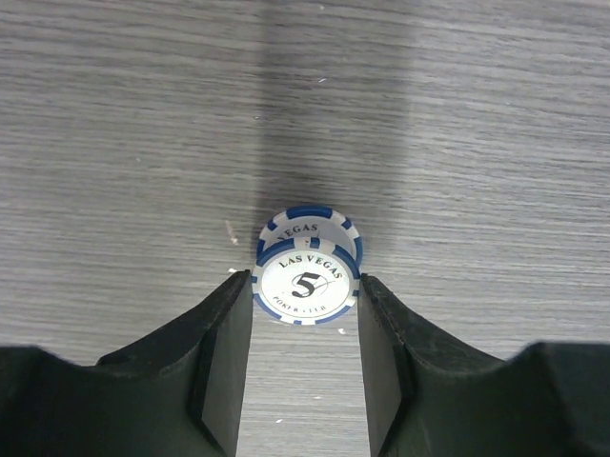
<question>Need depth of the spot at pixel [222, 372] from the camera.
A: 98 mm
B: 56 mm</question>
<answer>A</answer>
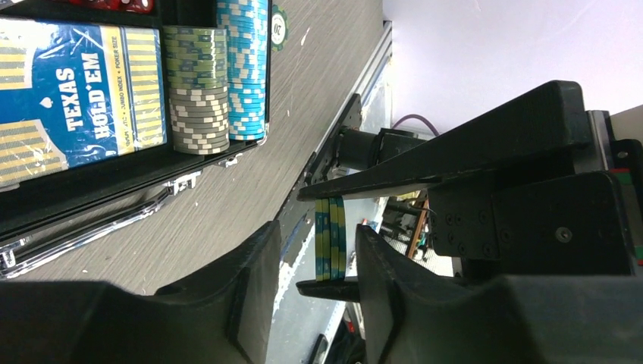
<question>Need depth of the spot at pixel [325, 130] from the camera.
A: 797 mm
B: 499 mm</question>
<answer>B</answer>
